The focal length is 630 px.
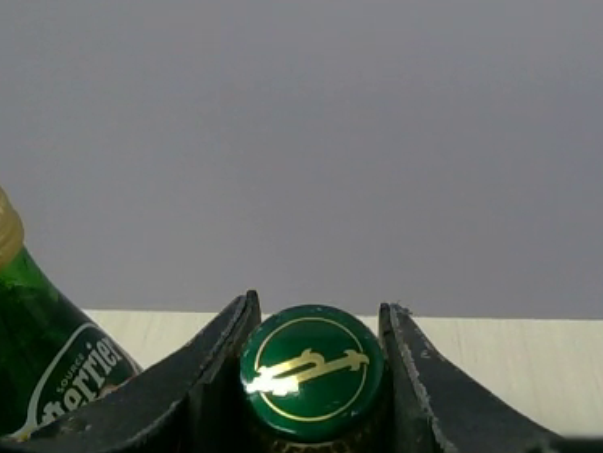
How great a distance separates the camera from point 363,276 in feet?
1.86

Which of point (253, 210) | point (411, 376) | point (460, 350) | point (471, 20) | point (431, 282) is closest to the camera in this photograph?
point (411, 376)

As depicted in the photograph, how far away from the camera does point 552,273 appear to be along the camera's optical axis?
54.4cm

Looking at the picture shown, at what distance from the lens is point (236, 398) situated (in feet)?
0.34

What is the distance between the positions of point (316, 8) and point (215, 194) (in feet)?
0.58

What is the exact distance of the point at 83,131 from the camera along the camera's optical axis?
489 mm

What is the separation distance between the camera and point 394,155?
478mm

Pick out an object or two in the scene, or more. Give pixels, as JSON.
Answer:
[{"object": "green glass bottle", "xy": [311, 381]}]

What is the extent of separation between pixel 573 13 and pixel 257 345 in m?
0.37

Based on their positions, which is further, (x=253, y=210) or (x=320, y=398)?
(x=253, y=210)

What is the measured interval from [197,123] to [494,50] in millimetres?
218

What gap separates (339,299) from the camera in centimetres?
58.8

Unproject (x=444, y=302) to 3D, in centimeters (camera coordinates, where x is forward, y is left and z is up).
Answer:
(58.0, -13.4, -7.1)

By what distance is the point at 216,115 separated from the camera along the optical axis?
469 mm

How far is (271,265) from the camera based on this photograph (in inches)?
22.26

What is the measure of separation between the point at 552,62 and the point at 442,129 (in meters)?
0.09

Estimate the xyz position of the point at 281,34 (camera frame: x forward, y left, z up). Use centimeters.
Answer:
(42.3, 1.3, 12.7)

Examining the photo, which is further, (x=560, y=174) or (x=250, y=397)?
(x=560, y=174)
